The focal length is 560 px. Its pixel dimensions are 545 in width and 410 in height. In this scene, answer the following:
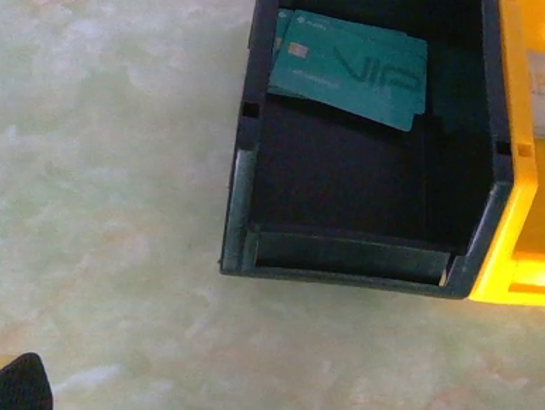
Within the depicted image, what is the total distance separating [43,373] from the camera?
0.322ft

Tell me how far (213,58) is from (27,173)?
0.391 ft

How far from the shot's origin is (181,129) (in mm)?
307

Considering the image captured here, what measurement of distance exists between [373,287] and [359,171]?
0.072 m

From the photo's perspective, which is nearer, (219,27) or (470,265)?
(470,265)

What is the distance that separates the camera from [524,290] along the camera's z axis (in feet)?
0.858

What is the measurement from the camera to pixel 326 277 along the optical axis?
0.258 meters

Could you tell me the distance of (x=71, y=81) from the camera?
30.8 centimetres

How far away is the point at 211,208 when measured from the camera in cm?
29.3

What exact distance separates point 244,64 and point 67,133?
10.6cm

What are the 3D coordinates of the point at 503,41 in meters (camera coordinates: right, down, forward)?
(0.113, -0.080, 0.260)

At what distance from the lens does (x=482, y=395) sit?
278 mm

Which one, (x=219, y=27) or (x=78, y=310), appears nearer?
(x=78, y=310)

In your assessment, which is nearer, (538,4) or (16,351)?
(16,351)

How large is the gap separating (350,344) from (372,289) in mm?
31

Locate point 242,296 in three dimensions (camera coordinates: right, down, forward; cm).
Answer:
(-1.5, 4.5, 28.0)

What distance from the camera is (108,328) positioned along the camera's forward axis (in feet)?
0.877

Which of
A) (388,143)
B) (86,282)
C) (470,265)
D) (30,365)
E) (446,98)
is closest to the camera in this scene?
(30,365)

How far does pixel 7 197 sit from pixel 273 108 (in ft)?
0.473

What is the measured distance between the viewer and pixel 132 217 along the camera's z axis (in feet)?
0.940

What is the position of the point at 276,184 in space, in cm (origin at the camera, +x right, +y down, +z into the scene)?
(0.2, -1.1, 29.8)

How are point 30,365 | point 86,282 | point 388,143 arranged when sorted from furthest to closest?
1. point 388,143
2. point 86,282
3. point 30,365
